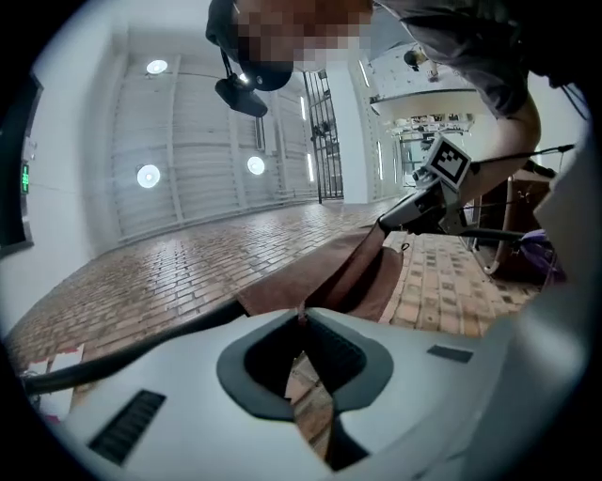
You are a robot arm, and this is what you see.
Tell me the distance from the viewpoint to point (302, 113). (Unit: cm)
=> Roughly 542.0 centimeters.
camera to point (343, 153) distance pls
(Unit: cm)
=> I'd say 330.9 centimeters.
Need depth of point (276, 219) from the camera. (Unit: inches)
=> That's 82.9 inches.
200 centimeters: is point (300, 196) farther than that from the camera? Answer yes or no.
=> Yes.
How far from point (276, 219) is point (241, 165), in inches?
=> My estimate is 133.1 inches.
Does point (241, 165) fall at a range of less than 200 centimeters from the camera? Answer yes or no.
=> No.
